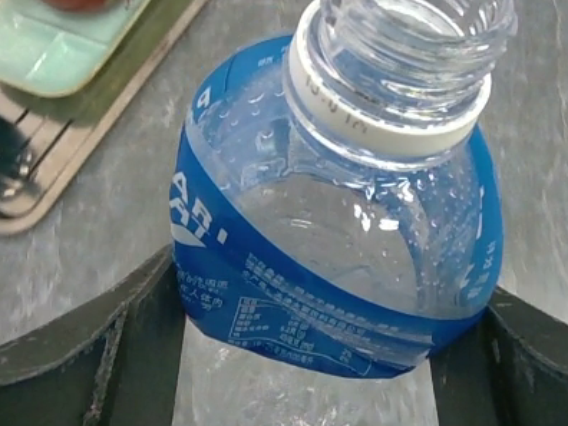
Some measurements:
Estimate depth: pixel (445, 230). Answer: around 9.9 centimeters
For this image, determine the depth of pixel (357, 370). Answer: around 11.8 centimeters
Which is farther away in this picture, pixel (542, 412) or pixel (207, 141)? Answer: pixel (207, 141)
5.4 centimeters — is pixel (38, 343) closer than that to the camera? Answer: no
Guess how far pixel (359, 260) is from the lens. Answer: around 9.7 centimeters
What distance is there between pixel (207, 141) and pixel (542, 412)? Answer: around 6.8 centimeters
